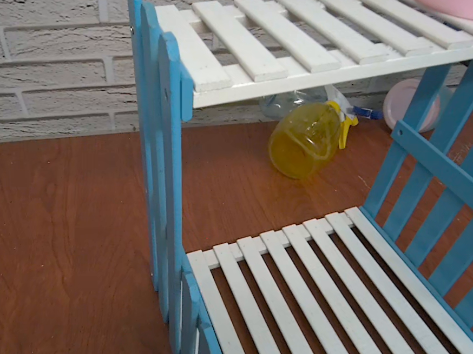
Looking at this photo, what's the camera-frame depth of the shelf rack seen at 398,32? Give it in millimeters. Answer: 218 mm
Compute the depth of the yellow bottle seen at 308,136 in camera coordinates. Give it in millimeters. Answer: 522 mm
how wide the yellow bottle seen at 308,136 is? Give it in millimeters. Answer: 88 mm
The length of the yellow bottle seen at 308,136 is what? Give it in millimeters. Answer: 132 mm
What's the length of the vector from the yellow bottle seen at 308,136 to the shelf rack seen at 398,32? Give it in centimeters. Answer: 30.7 cm
